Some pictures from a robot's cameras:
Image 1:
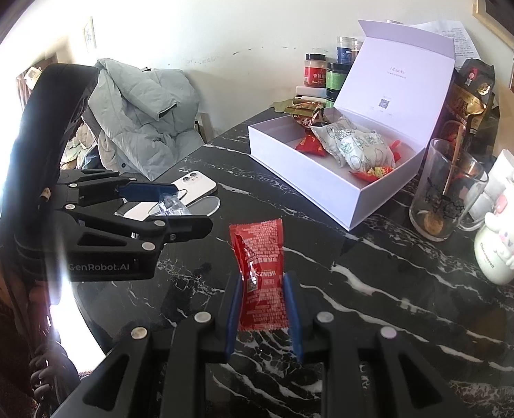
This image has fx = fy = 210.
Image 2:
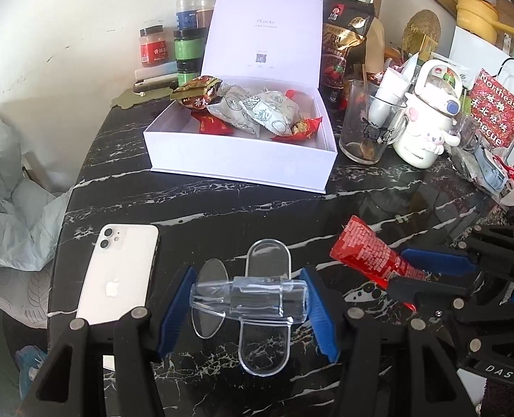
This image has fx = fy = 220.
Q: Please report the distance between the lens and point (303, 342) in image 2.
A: 15.4 centimeters
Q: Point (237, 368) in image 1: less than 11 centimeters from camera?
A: no
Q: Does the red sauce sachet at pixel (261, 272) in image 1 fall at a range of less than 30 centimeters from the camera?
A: yes
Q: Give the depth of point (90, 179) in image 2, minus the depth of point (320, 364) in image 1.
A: 12.2 centimeters
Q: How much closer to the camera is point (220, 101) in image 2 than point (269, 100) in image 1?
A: 41.4 centimeters
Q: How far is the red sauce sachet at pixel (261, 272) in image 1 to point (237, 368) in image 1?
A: 9.5 centimeters
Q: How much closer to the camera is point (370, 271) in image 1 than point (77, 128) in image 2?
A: 31.3 centimeters
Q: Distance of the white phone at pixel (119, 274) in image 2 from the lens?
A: 16.8 centimeters
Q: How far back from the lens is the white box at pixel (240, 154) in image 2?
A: 23.7 centimeters
